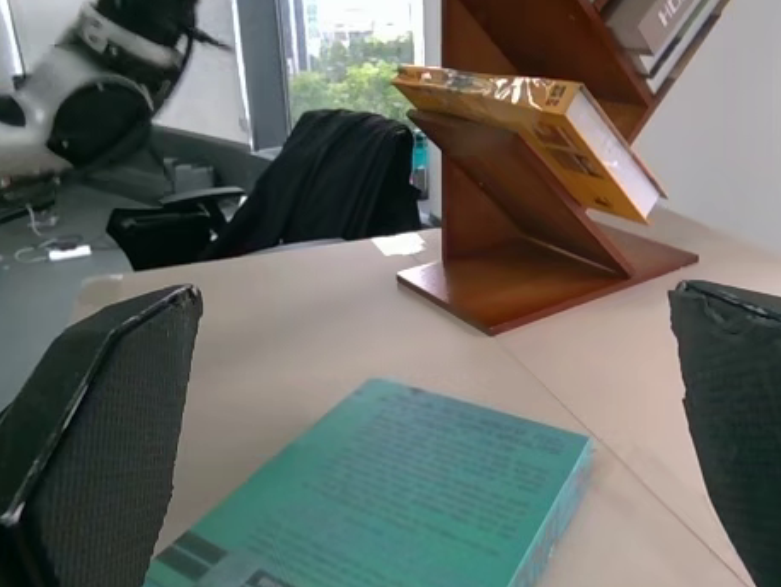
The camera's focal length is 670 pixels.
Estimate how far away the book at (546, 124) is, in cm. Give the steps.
True size: about 19.9 cm
Endpoints: (450, 69), (658, 188)
Apparent size = sqrt((658 - 450)^2 + (188 - 69)^2) = 240 px
Depth = focal length * true size / apparent size = 670 * 19.9 / 240 = 55.6 cm
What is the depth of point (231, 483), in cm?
43.4
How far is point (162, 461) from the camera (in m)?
0.085
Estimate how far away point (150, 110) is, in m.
0.459
